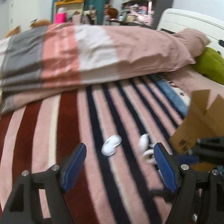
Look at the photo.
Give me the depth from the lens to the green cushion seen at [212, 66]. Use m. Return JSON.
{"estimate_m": 0.463}
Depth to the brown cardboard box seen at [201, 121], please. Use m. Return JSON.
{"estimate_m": 0.182}
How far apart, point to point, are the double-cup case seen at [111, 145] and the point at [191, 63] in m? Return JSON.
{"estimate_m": 0.552}
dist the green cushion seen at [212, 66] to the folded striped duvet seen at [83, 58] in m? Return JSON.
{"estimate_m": 0.744}
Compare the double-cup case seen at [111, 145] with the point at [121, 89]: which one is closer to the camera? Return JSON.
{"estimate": "double-cup case seen at [111, 145]"}
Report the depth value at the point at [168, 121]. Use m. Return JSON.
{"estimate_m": 0.377}
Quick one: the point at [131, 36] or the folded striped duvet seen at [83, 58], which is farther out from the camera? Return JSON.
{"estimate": "point at [131, 36]"}
